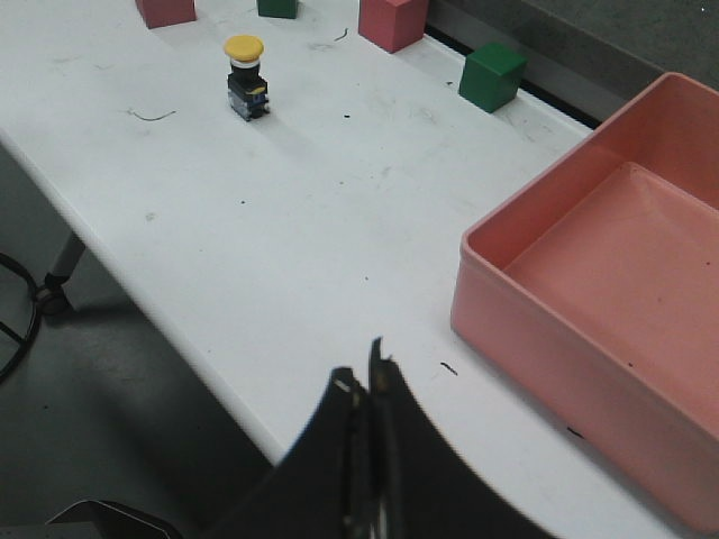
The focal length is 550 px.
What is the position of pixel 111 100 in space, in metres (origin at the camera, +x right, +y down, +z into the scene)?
(-0.258, -0.164, 0.588)

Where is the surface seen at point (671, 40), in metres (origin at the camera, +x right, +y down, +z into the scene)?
(0.310, -0.212, 0.550)

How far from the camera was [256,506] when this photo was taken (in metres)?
0.07

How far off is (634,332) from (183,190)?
409mm

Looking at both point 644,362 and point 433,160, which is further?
point 433,160

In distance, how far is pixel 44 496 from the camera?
1.01 metres

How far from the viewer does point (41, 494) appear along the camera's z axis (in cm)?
101.5

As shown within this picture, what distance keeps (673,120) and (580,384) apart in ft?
1.02

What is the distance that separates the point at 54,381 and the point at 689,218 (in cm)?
116.2

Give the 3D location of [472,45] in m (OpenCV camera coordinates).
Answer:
(0.140, -0.255, 0.672)

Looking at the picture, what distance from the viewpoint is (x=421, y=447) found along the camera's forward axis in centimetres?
8.0

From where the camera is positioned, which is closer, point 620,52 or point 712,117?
point 712,117

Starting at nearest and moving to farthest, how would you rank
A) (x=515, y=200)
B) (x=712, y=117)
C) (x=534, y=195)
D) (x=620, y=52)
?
1. (x=515, y=200)
2. (x=534, y=195)
3. (x=712, y=117)
4. (x=620, y=52)

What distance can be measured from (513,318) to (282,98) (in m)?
0.38

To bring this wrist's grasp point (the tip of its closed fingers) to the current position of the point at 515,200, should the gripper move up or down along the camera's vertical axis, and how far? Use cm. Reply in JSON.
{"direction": "up", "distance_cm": 7.2}

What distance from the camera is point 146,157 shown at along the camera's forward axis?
0.54 metres

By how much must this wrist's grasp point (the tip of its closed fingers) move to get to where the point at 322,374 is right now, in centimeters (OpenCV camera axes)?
(-2.8, 5.7, 29.8)

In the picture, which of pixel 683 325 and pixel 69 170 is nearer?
pixel 683 325

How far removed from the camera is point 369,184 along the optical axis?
0.54 m

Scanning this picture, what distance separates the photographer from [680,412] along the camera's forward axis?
302mm

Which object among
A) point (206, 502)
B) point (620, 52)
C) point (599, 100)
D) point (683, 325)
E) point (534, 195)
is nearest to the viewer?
point (534, 195)

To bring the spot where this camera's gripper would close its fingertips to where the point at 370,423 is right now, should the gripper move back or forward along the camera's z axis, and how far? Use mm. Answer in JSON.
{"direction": "back", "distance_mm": 22}

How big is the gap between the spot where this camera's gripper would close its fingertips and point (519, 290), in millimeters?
248

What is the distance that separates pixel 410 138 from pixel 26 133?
1.260 feet

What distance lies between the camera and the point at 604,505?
1.203ft

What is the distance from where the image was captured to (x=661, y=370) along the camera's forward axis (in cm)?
42.9

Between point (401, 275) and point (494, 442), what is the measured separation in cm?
15.4
